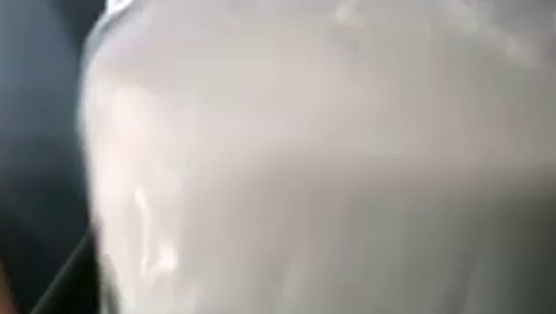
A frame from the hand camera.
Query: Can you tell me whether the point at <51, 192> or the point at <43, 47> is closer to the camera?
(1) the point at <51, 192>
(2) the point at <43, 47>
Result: (1)
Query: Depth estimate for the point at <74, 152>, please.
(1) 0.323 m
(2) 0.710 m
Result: (1)
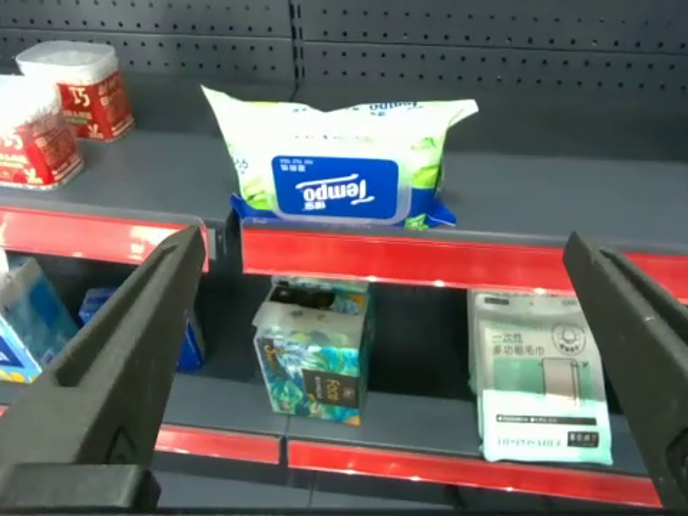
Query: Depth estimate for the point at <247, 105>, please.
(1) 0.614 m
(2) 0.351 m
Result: (2)
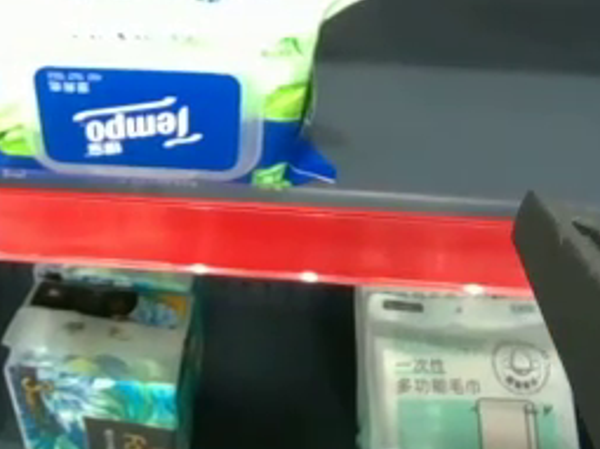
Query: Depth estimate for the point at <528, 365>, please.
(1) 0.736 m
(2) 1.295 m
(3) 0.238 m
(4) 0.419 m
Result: (1)
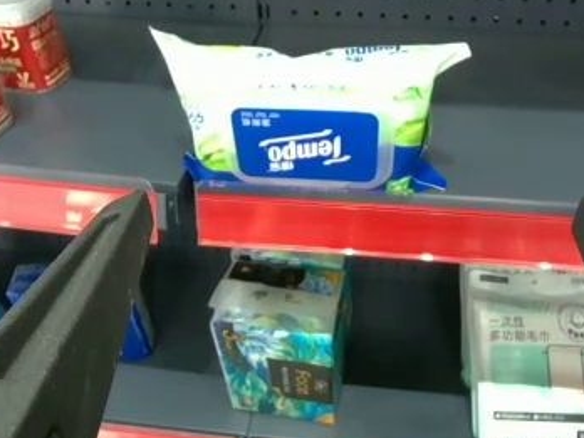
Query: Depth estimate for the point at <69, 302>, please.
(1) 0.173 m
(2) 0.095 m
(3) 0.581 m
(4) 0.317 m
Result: (2)
